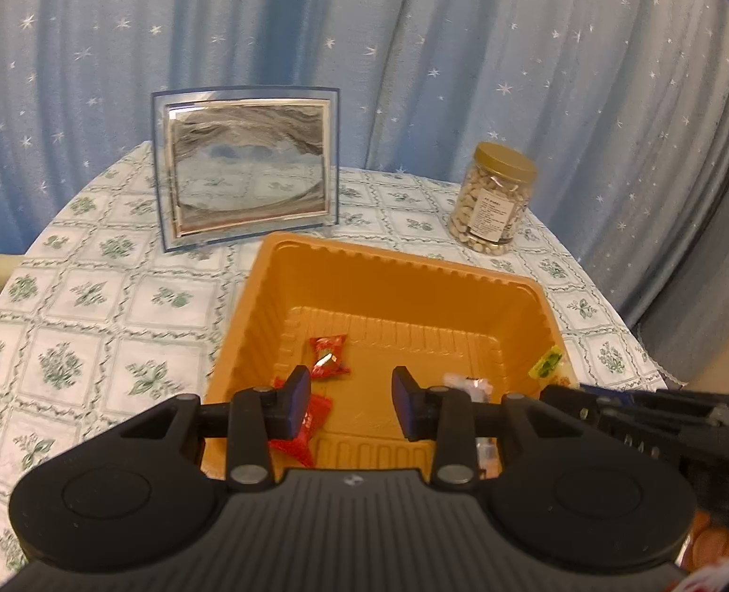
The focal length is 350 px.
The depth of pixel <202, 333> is 11.2 inches.
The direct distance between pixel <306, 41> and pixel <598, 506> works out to 25.9 inches.
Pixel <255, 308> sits 9.6 inches from the camera.
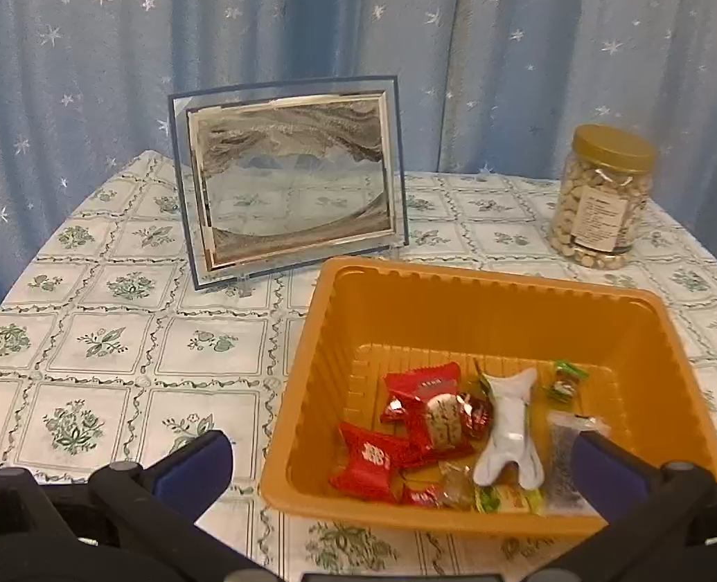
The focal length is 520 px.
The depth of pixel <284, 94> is 17.2 inches.
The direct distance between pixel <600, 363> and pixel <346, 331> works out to 8.3 inches.
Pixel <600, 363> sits 15.4 inches from the camera.
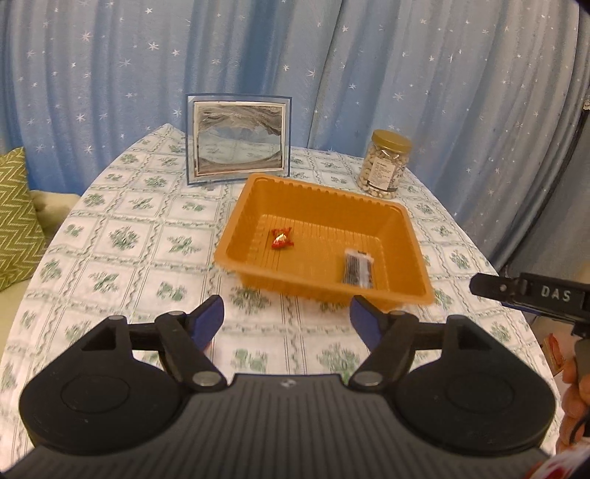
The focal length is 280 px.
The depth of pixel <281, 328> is 12.3 inches.
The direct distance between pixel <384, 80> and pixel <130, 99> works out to 29.5 inches.
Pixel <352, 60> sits 25.7 inches from the camera.
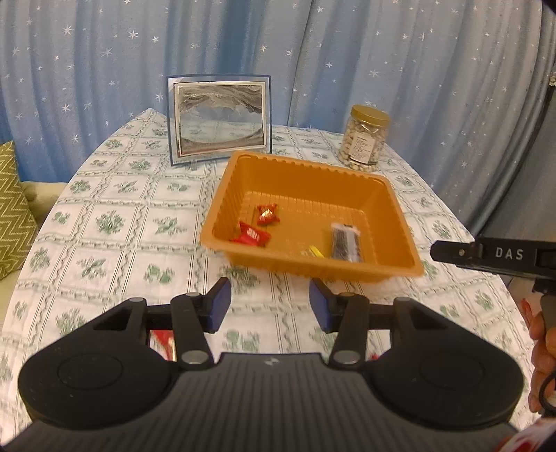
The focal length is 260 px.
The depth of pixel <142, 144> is 20.7 inches.
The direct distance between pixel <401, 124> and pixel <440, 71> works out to 11.0 inches.
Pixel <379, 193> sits 16.4 inches from the camera.
